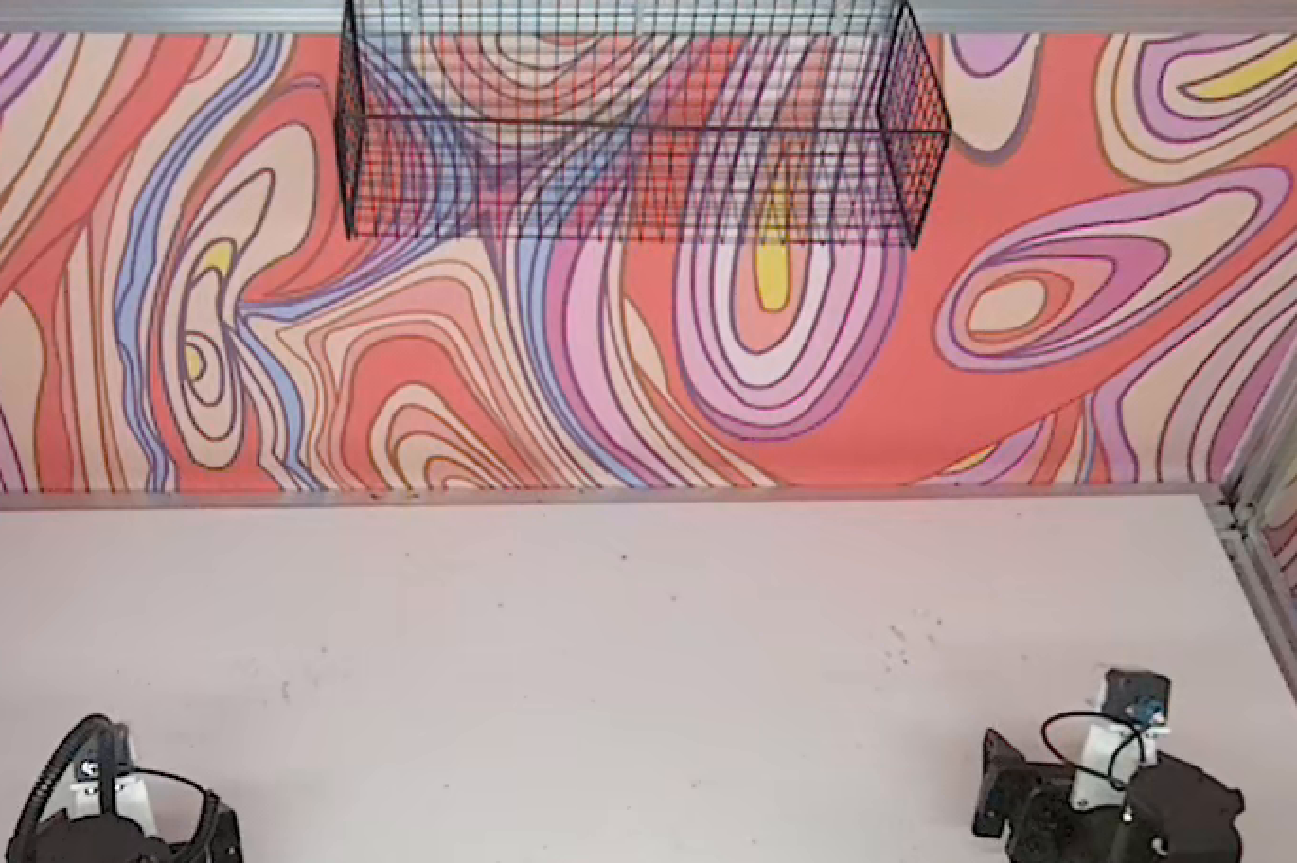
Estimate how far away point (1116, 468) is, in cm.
126.9
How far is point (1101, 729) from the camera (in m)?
0.853
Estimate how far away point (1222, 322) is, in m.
1.138
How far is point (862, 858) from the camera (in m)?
1.009
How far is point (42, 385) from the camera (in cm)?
117.6
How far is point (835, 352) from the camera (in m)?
1.165
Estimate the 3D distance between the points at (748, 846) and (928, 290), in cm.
47.5
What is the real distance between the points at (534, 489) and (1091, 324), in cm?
49.0
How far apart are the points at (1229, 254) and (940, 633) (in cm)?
37.0
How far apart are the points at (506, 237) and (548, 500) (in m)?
0.263
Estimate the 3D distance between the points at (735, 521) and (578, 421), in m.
0.172
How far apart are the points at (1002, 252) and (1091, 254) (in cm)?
7.0
